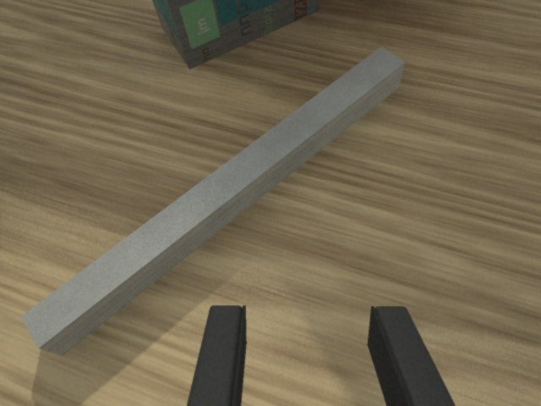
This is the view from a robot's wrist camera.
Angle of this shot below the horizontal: 62°
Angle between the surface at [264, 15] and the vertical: 0°
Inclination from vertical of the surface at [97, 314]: 0°
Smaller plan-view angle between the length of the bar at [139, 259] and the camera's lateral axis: 41°
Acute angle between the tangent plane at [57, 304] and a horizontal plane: 0°
